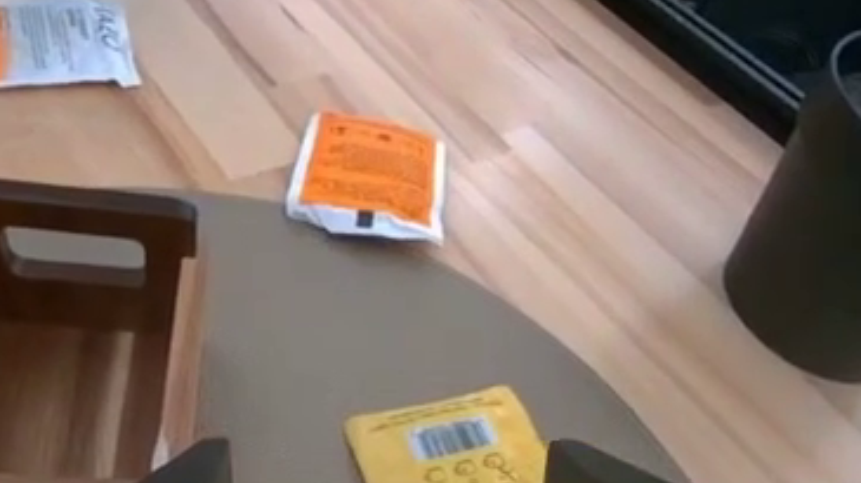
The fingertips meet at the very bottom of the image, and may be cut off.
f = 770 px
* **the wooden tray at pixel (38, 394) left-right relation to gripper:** Left
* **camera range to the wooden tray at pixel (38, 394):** 23.7 centimeters
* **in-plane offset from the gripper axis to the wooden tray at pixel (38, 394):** Left 10.0 centimeters / down 4.3 centimeters
